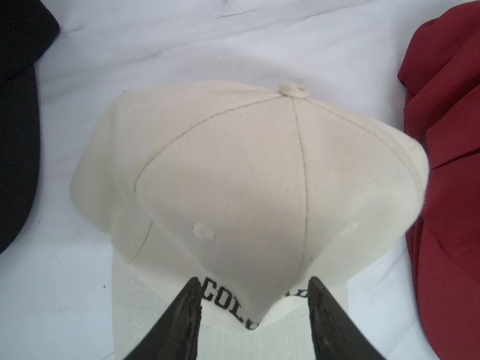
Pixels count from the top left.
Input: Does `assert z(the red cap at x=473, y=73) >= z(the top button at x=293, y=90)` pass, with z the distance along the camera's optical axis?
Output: yes
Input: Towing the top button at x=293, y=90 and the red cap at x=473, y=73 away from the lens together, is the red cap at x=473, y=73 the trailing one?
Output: no
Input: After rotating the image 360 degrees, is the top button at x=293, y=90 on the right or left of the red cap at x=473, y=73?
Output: left
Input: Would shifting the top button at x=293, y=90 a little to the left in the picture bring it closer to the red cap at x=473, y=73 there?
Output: no
